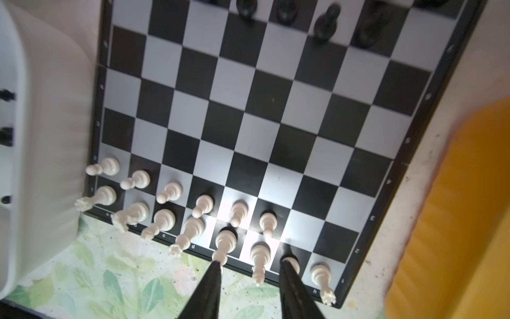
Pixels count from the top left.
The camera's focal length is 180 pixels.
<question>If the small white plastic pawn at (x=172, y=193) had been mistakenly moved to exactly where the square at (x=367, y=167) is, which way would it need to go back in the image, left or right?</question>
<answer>left</answer>
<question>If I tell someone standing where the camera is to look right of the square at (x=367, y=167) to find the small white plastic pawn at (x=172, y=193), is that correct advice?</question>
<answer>no</answer>
